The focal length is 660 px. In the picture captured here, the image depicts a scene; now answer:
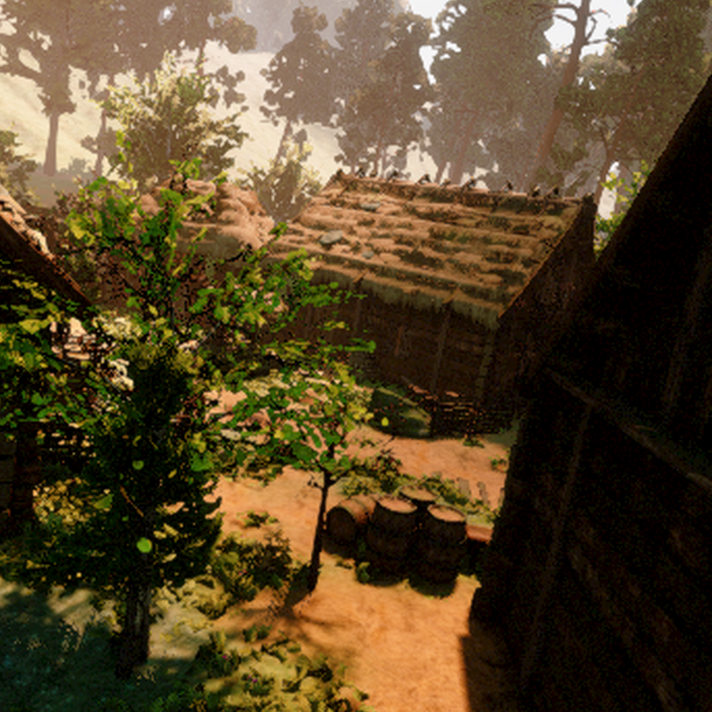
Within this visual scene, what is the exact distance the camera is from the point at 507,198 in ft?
83.7

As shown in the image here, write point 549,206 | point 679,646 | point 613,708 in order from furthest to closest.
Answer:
1. point 549,206
2. point 613,708
3. point 679,646

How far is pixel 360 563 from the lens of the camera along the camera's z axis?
1056cm

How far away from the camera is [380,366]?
82.6ft

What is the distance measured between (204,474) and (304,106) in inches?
2724

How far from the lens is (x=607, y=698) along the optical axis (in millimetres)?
6174

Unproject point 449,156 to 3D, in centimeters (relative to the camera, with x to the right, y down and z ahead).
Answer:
(1039, -2234, 7300)

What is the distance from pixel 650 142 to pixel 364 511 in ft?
160

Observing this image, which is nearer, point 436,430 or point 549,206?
point 436,430

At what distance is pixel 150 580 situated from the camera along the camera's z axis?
7662 millimetres

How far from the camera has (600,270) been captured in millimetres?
7497

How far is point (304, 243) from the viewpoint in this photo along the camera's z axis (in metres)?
28.3

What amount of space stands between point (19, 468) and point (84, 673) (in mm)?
3181

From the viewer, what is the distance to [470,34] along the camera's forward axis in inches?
2554

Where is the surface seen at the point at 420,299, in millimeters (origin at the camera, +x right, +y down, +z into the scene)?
(2275, -2039, 23504)

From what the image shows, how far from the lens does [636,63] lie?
54624 millimetres

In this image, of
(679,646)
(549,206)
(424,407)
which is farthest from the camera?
(549,206)

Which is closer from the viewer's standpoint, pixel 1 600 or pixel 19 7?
pixel 1 600

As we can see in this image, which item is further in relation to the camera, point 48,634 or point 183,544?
point 48,634

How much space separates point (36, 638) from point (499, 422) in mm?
16413

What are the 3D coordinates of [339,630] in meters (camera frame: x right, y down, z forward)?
(-0.22, 3.50, 8.76)

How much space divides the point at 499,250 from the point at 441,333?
143 inches

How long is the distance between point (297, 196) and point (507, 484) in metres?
47.4
